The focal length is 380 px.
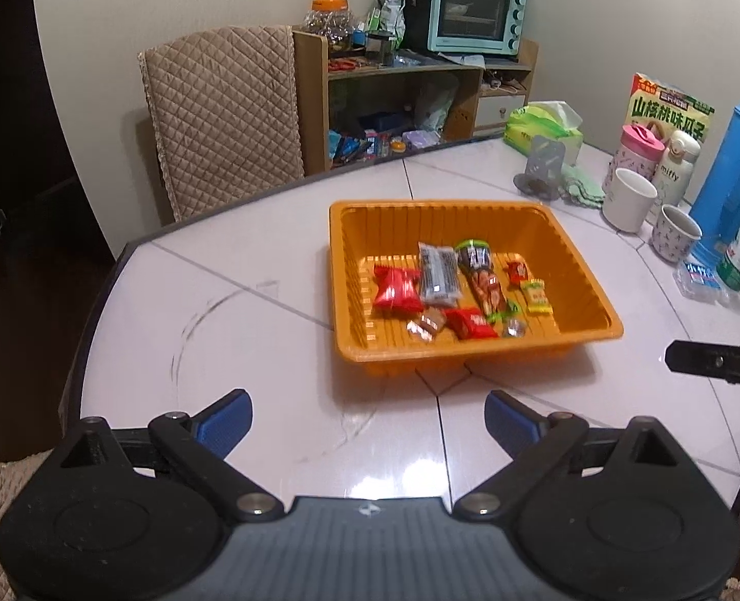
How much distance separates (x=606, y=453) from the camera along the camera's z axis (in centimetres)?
7.9

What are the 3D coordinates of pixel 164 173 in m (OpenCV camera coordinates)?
(-0.582, -0.361, 0.929)

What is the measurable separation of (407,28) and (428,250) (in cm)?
107.7

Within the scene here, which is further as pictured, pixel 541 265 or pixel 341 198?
pixel 341 198

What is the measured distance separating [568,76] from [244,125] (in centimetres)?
115.9

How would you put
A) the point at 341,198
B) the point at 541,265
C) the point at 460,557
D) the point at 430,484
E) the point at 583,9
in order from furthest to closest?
1. the point at 583,9
2. the point at 341,198
3. the point at 541,265
4. the point at 430,484
5. the point at 460,557

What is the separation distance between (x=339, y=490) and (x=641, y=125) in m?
0.763

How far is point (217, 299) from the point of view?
41.1cm

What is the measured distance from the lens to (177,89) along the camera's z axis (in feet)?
2.662

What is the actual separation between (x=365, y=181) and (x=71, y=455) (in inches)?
22.58

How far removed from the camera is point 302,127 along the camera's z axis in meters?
1.088

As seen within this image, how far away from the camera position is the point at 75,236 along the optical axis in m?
1.607

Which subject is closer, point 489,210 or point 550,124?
point 489,210

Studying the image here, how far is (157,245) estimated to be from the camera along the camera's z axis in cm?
47.1

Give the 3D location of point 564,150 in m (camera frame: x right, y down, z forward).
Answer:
(0.321, -0.249, 0.539)

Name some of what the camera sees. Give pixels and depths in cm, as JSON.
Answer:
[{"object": "table", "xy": [414, 468], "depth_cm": 29.6}, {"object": "orange tray", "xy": [473, 353], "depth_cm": 29.5}]

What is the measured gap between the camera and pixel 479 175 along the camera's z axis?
62.4cm

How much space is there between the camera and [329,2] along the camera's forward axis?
3.012ft
